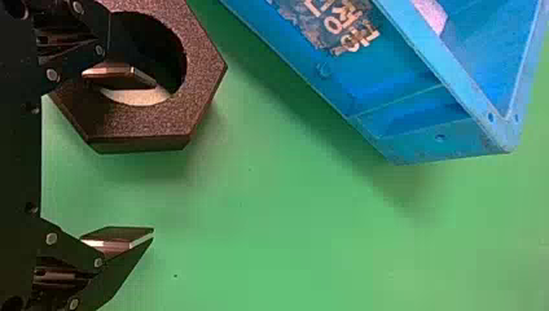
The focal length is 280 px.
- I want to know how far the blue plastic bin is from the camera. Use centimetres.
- About 18.7 centimetres
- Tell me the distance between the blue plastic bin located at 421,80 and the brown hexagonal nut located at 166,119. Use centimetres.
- About 16.5 centimetres
